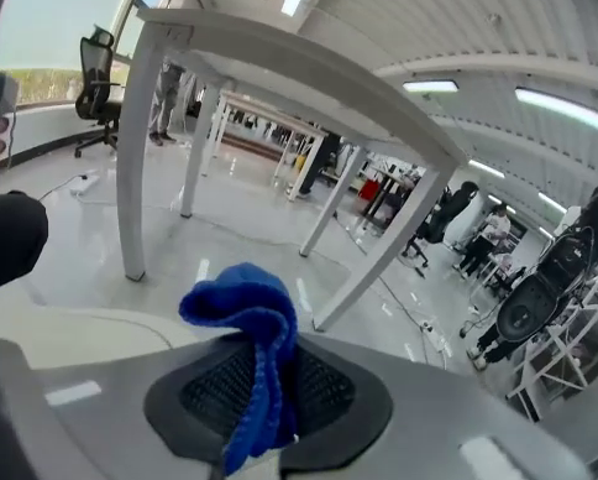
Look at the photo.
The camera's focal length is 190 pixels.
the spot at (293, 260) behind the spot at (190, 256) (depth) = 0.33m
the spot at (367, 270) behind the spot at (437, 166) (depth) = 0.15m
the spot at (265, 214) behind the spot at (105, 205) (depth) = 0.70m
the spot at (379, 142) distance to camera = 0.70m
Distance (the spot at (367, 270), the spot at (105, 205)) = 1.24m
